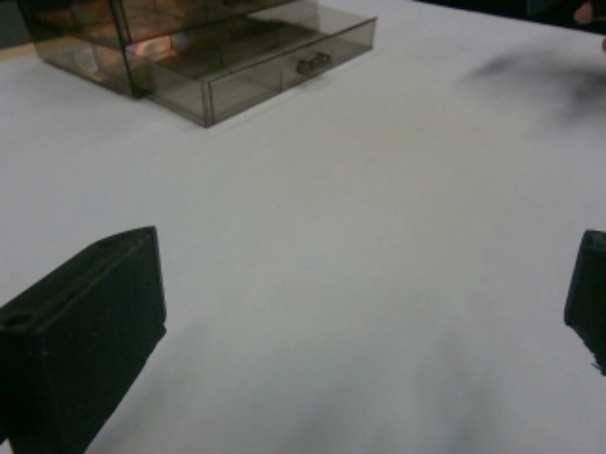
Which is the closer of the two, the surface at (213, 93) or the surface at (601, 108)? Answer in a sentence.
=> The nearer one is the surface at (213, 93).
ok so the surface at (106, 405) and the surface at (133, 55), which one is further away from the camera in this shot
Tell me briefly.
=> the surface at (133, 55)
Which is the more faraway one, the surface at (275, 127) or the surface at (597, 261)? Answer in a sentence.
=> I think the surface at (275, 127).
